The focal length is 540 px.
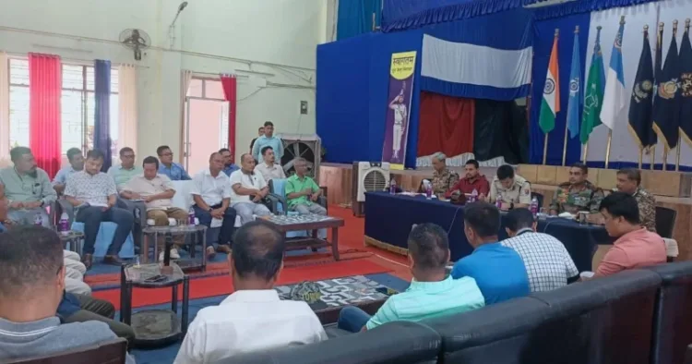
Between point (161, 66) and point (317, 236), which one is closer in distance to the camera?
point (317, 236)

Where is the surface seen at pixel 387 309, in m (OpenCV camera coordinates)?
(0.14, 0.44, 1.88)

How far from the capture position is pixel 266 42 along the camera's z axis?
1046cm

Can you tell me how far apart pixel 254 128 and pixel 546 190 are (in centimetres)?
565

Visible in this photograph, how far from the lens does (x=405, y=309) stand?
1853mm

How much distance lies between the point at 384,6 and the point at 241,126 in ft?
11.4

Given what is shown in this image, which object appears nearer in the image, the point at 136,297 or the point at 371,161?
the point at 136,297

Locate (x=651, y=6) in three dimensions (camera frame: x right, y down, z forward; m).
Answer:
(4.52, -2.60, 7.93)

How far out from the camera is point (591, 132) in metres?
8.22

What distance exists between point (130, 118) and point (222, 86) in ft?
5.95

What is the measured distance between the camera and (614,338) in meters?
2.28

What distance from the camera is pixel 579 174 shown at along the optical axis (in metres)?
4.98

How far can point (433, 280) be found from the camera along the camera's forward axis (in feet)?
6.34

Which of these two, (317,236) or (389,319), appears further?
(317,236)

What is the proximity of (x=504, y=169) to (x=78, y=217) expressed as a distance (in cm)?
399

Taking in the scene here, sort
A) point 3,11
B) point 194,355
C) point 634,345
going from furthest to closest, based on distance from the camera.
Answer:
1. point 3,11
2. point 634,345
3. point 194,355

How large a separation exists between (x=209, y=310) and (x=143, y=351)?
1770 millimetres

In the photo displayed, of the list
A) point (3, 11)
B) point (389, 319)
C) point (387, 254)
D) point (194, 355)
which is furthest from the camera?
point (3, 11)

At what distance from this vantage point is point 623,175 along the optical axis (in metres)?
4.50

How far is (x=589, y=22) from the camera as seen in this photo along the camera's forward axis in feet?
28.7

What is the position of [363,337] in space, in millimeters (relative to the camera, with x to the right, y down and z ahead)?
(50, 433, 1497)

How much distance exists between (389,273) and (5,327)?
395 centimetres

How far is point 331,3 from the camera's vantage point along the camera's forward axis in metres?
11.3
